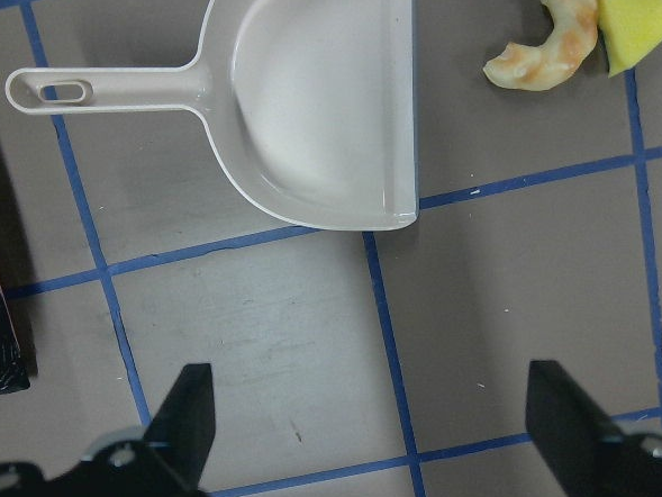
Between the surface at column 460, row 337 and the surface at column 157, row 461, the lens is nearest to the surface at column 157, row 461.
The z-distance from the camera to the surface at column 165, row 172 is 455 millimeters.
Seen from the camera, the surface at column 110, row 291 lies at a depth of 475 millimeters.
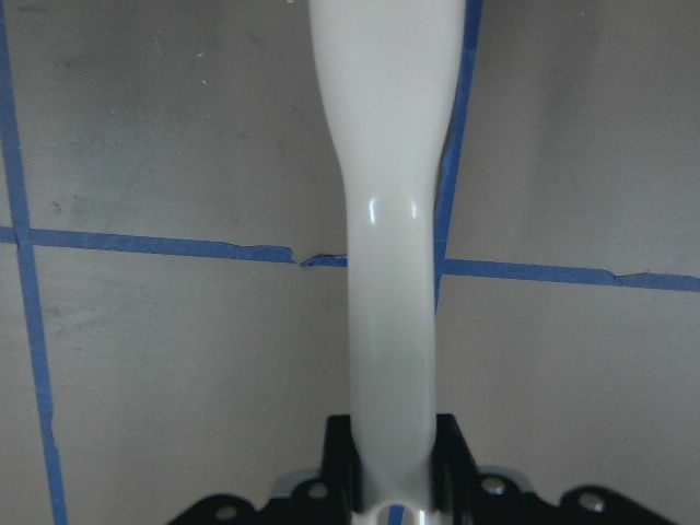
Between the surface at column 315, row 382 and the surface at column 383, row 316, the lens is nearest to the surface at column 383, row 316.
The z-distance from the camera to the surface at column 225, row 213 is 287 millimeters.
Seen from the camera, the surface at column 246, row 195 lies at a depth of 283 millimeters.
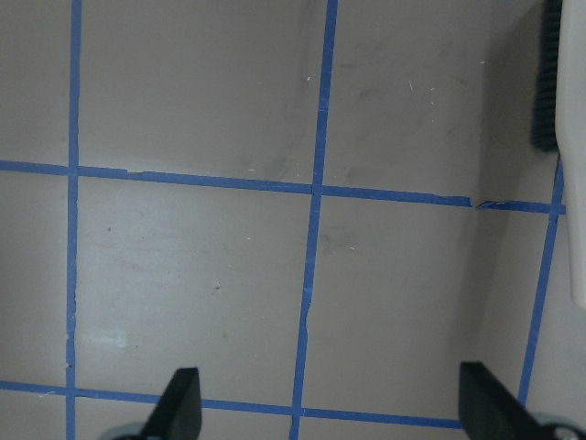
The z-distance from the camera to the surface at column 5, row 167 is 425 millimeters.
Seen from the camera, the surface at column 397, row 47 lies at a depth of 402 millimeters.
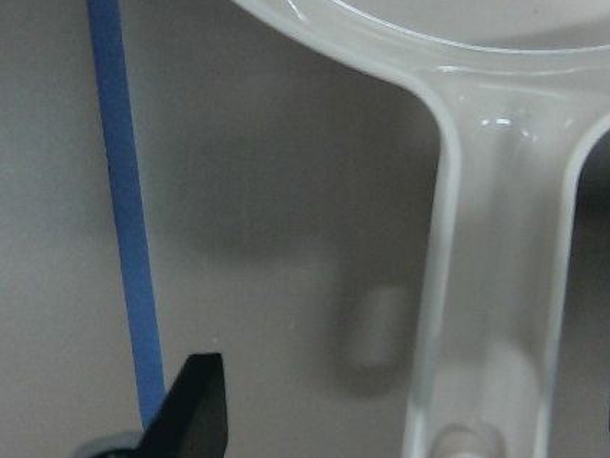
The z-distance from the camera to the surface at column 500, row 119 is 147 millimeters.
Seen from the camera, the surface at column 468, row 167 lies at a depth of 145 millimeters.
